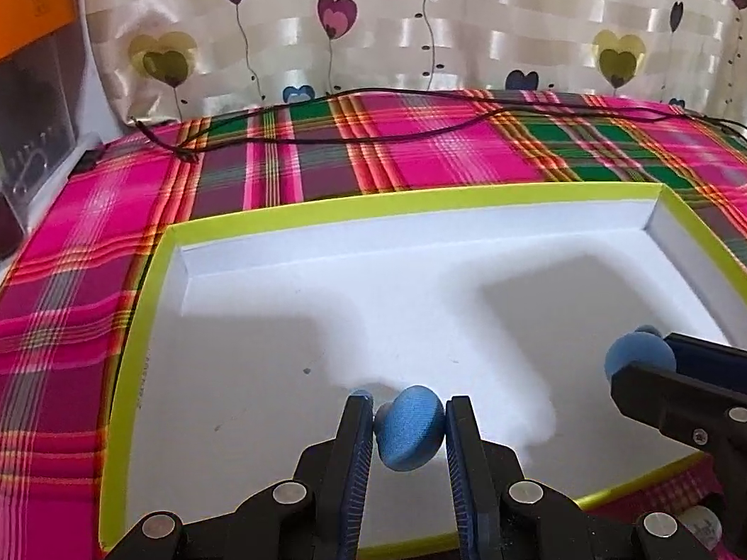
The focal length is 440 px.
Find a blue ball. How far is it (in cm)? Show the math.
Location: (411, 427)
Opposite edges: (390, 402), (432, 458)
Size in pixels = sqrt((432 - 390)**2 + (458 - 402)**2) = 70 px
Actual size ~ 2.0 cm
Depth = focal length * actual size / size in pixels = 440 * 2.0 / 70 = 12.6 cm
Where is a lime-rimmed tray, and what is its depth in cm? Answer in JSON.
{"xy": [289, 224], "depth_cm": 20.4}
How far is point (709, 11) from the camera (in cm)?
41.2
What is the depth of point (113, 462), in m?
0.108
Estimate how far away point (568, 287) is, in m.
0.212
